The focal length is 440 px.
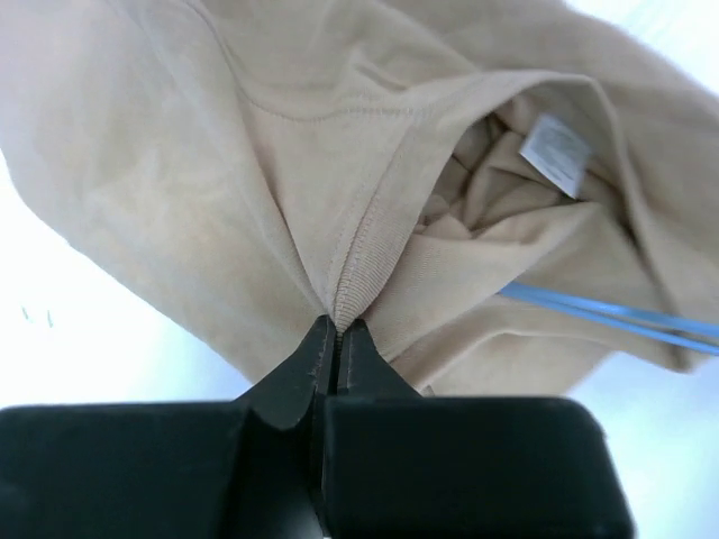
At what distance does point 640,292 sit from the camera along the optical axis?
0.21 m

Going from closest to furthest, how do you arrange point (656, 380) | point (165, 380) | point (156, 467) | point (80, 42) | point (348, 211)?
point (156, 467) < point (348, 211) < point (80, 42) < point (656, 380) < point (165, 380)

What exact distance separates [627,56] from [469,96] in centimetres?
8.8

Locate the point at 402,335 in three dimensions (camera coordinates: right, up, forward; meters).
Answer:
(0.014, -0.023, 0.153)

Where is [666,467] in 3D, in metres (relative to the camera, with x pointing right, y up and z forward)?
(0.186, -0.122, 0.268)

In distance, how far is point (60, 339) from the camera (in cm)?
29.0

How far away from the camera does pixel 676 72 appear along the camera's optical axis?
19.9cm

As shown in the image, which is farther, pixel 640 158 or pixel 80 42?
pixel 80 42

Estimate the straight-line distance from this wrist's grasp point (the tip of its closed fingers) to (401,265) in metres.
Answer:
0.03

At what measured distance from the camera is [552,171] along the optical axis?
0.20 m

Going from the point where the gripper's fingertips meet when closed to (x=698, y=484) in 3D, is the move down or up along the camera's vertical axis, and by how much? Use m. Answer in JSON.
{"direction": "down", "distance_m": 0.114}

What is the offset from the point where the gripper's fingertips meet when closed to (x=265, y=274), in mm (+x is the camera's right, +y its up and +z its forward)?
(-37, 16, 49)

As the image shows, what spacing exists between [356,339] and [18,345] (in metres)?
0.30

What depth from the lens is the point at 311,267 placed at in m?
0.14

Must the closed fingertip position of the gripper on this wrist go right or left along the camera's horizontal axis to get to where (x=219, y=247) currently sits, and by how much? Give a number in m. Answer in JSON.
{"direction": "left", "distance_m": 0.061}

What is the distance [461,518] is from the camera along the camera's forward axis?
0.094 ft

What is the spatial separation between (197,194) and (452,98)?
125mm

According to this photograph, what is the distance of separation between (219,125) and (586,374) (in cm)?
22.5

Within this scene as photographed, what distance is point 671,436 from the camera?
0.26 m

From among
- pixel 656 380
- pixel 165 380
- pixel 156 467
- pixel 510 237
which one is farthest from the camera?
pixel 165 380

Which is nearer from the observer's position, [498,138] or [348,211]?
[348,211]

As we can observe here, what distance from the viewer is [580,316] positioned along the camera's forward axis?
21.2cm

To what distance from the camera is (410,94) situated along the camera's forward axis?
6.84 inches

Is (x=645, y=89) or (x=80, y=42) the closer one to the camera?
(x=645, y=89)

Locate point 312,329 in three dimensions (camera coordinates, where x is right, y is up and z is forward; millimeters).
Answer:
(-15, -17, 126)

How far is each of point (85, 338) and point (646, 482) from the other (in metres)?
0.37

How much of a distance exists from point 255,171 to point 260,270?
0.04m
